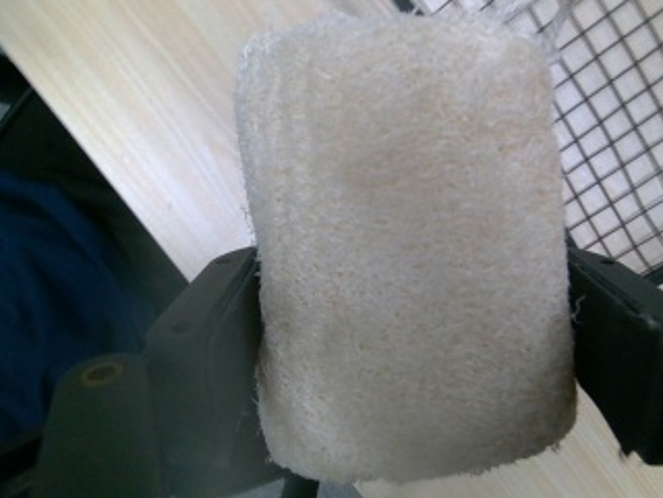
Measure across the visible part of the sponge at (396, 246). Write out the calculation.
True size ~ 5.3 cm
Edges: (259, 258), (565, 233)
Size in pixels = sqrt((565 - 259)**2 + (258 - 233)**2) = 307 px
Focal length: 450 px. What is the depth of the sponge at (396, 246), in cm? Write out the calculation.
Distance = focal length * true size / size in pixels = 450 * 5.3 / 307 = 7.8 cm
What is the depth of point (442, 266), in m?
0.073
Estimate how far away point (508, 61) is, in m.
0.070
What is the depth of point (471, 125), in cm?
6.9
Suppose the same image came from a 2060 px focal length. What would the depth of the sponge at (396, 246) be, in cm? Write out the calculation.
Distance = focal length * true size / size in pixels = 2060 * 5.3 / 307 = 35.6 cm
